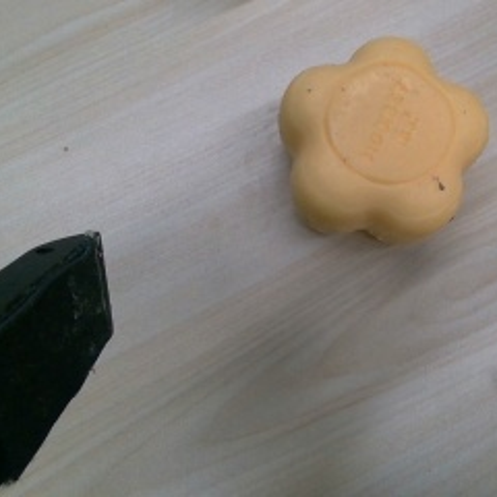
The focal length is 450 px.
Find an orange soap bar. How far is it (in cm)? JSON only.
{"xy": [382, 125], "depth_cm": 13.0}
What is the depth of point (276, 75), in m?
0.17
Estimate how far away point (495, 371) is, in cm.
15.5
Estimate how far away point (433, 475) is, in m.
0.15
